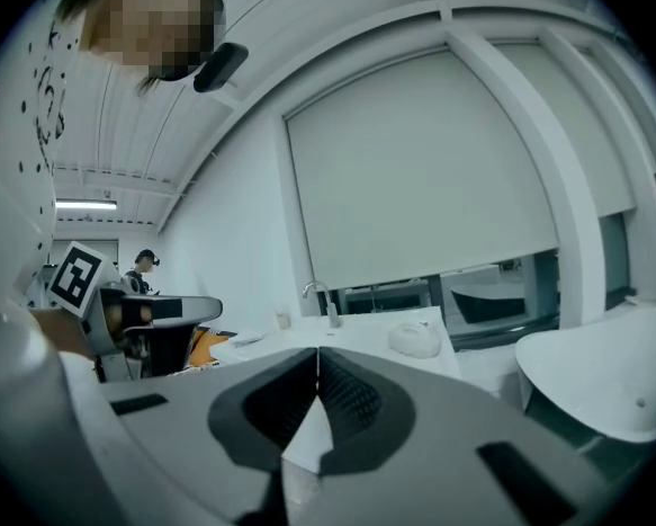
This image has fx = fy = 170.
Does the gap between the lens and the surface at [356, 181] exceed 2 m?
No
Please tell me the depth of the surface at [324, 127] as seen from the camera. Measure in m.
0.875 m
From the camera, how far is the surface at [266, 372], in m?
0.067 m
